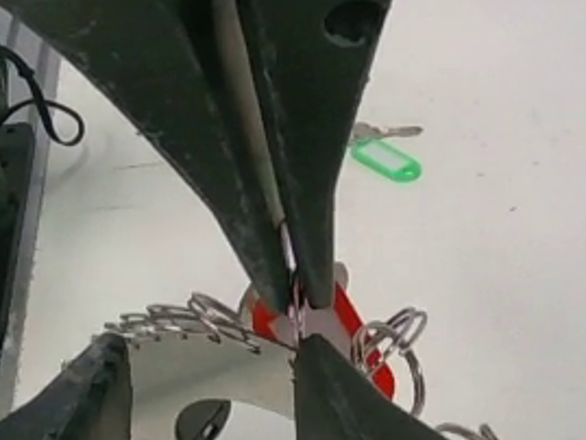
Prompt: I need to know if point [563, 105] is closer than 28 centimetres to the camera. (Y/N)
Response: N.

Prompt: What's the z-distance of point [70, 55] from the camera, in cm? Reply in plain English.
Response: Seen from the camera, point [70, 55] lies at a depth of 10.7 centimetres.

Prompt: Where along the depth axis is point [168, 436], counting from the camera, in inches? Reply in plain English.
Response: Measured from the camera, point [168, 436] is 7.5 inches away.

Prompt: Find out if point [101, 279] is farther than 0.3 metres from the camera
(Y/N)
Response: Y.

